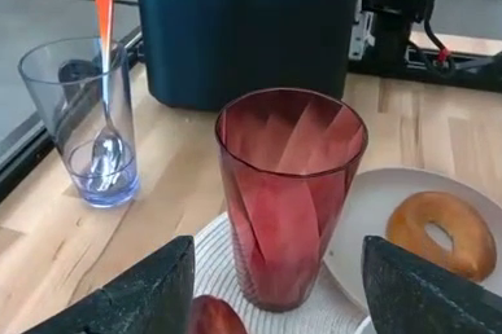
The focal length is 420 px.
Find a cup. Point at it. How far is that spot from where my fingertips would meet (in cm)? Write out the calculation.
Where the fingertips would meet: at (280, 253), depth ≈ 11.0 cm
Cup: at (288, 196), depth ≈ 23.1 cm
Ahead = object depth - fingertip depth = 23.1 - 11.0 = 12.1 cm
Right of the fingertips ≈ 1.6 cm
Down from the fingertips ≈ -1.0 cm
Straight-line distance = sqrt(ahead^2 + right^2 + down^2) = sqrt(12.1^2 + 1.6^2 + (-1.0)^2) = 12.2 cm
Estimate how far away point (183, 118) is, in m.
0.533
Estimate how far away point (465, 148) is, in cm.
49.1
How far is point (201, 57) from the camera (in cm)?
47.7
